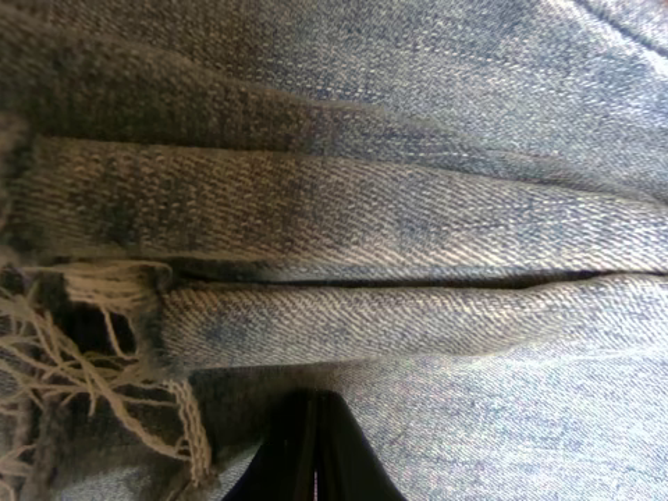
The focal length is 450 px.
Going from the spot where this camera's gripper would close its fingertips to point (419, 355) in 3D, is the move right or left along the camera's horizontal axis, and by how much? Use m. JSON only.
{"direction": "right", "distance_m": 0.019}

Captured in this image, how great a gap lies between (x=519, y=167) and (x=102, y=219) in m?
0.066

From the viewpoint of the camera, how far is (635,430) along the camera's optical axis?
10.4 centimetres

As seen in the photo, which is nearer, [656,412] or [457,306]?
[457,306]

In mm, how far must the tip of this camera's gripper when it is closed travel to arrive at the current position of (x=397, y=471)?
21

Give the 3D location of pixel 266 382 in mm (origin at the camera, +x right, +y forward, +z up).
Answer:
(-12, 80, -23)

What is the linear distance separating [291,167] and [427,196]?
0.022 metres

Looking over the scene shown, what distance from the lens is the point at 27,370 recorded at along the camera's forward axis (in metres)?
0.067

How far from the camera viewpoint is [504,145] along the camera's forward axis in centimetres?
7.7

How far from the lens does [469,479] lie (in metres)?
0.100

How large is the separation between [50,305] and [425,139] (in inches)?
2.44

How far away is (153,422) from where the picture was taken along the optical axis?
0.243 ft

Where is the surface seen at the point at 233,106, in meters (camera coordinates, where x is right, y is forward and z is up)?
(-0.014, 0.064, 0.020)

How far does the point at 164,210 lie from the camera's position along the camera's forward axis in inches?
2.42

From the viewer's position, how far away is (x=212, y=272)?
0.222 ft

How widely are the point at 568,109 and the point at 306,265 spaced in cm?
5.2

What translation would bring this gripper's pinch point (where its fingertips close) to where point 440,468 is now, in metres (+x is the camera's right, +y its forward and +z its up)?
(0.027, 0.002, -0.013)

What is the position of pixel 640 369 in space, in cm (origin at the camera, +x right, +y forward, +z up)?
(6.6, 9.8, -2.5)

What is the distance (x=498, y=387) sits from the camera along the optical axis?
3.66 inches

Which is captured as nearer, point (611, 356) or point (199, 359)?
point (199, 359)

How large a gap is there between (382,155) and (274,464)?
1.88 inches

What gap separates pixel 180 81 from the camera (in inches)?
2.41
